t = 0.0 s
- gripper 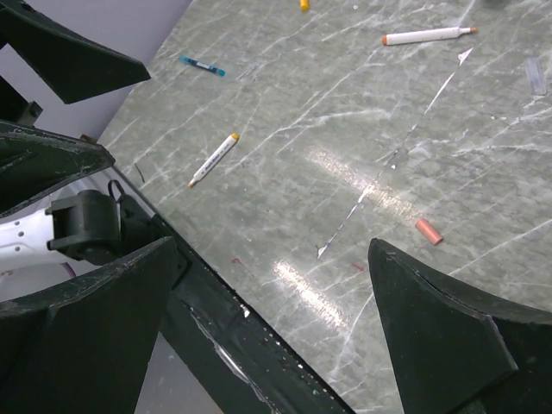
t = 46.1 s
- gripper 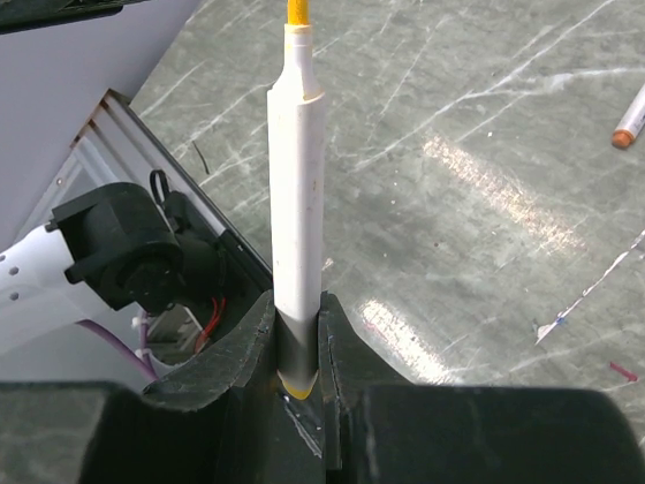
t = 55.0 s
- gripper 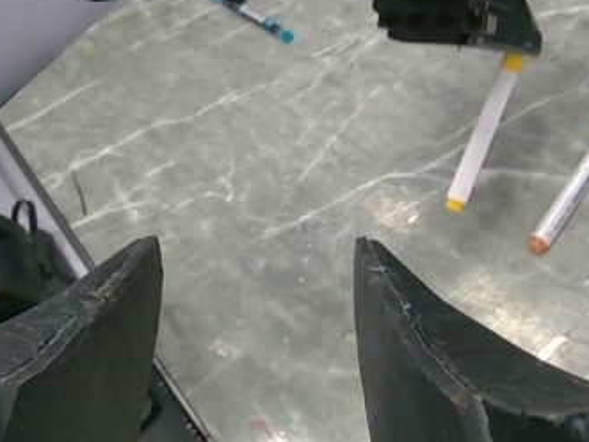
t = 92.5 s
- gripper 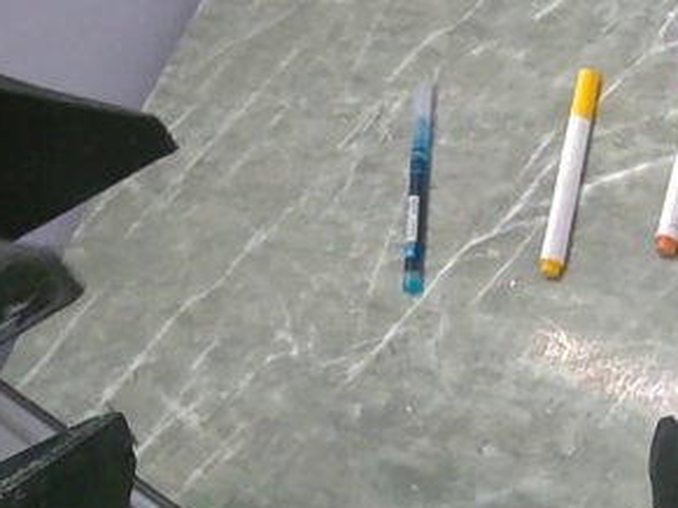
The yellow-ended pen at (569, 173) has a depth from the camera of 49.7 cm.
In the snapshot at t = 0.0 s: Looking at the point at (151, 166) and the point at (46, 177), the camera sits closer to the point at (46, 177).
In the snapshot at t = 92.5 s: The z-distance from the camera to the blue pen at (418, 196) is 55.8 cm.
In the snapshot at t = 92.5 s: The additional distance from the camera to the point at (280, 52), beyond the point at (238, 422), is 11.6 cm.
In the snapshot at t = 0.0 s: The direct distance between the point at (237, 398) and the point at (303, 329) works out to 12.4 cm.
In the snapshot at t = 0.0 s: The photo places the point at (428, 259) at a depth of 37.9 cm.
